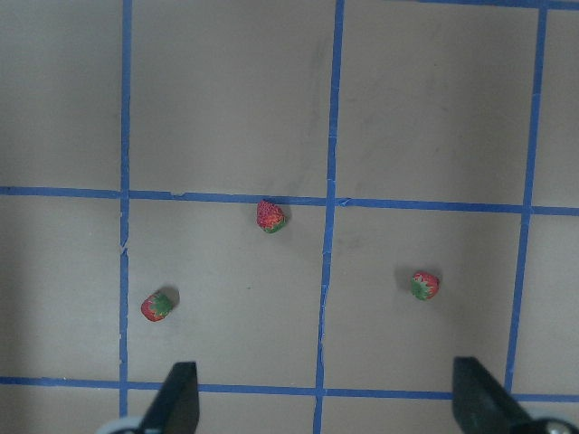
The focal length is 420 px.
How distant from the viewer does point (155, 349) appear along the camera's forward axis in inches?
20.24

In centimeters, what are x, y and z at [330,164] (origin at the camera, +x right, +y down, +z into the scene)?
(4.7, -6.4, 49.3)

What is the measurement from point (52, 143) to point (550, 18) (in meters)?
0.591

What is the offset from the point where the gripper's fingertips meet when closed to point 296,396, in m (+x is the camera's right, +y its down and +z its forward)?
(-0.005, 0.164, 0.362)

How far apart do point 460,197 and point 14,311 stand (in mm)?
554

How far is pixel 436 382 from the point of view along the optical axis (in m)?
0.522

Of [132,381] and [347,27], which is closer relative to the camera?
[347,27]

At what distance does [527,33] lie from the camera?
47.9cm

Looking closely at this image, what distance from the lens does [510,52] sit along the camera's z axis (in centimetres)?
48.1

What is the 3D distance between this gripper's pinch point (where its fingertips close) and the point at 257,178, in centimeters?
35.3

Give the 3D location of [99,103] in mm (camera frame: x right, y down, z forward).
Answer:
(-220, -133, 483)

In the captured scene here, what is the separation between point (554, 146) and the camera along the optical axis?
1.616ft

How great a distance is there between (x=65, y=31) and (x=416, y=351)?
21.98 inches

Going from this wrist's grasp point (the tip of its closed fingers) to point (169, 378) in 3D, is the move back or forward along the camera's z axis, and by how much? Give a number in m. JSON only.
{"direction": "back", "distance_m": 0.027}

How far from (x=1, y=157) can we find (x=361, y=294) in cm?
45.4

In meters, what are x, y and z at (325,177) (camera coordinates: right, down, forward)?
(0.040, -0.048, 0.494)

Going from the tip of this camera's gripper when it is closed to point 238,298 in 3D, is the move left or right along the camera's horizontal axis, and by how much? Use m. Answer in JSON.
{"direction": "left", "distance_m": 0.076}

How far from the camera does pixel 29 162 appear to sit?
1.605ft

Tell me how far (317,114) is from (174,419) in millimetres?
415

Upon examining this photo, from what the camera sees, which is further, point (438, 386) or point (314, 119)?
point (438, 386)

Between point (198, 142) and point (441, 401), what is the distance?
0.436 metres

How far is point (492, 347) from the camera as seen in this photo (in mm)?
518

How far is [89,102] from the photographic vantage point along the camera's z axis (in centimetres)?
48.3

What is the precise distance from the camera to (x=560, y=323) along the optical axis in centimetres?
51.6

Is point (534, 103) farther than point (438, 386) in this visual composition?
No
